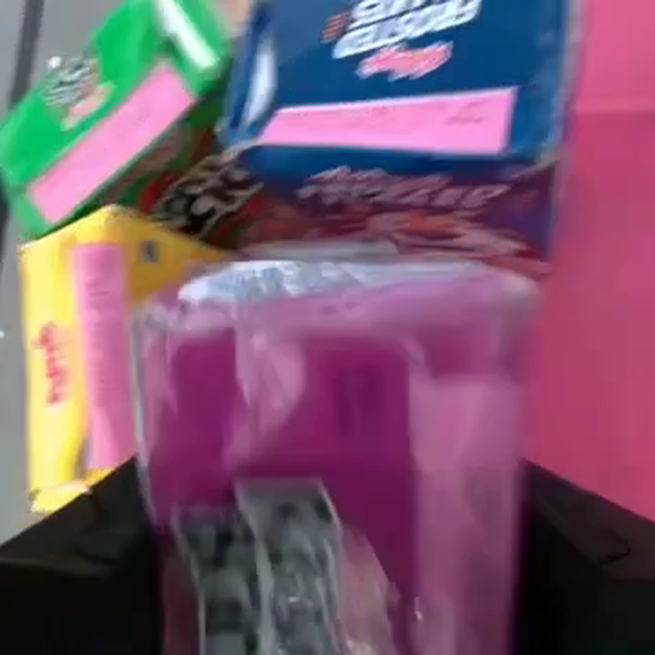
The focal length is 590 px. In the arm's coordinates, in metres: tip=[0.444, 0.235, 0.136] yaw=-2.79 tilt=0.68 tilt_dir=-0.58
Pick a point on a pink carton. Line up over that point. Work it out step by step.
Pink carton: pixel (332, 410)
Where the gripper would land: (308, 436)
Error right in the picture ≈ 0.019 m
Error up in the picture ≈ 0.003 m
Picture right, in the arm's axes = (cos(yaw), sin(yaw)) = (cos(-2.79), sin(-2.79)) = (-0.939, -0.344)
Picture up, in the arm's axes = (-sin(yaw), cos(yaw)) = (0.344, -0.939)
Move = error right * picture right + error up * picture up = 0.019 * (-0.939, -0.344) + 0.003 * (0.344, -0.939) = (-0.017, -0.009) m
New position = tip + move = (0.444, 0.235) + (-0.017, -0.009) = (0.427, 0.226) m
Length of the move = sqrt((-0.017)^2 + (-0.009)^2) = 0.019 m
Lined up to begin with (within 0.02 m)? 0.019 < 0.02, so yes
